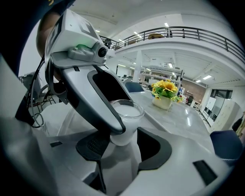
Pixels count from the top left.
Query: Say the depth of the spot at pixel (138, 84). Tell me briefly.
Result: The distance between the lens and the spot at pixel (138, 84) is 800 millimeters.
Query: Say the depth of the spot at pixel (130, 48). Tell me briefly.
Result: The distance between the lens and the spot at pixel (130, 48) is 2772 millimeters.
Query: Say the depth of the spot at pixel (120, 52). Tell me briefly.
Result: The distance between the lens and the spot at pixel (120, 52) is 3434 millimeters.
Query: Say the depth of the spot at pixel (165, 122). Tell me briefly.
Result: The distance between the lens and the spot at pixel (165, 122) is 202 millimeters.
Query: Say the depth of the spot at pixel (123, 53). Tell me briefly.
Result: The distance between the lens and the spot at pixel (123, 53) is 3265 millimeters.
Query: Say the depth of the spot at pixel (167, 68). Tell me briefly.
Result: The distance between the lens and the spot at pixel (167, 68) is 1791 millimeters.
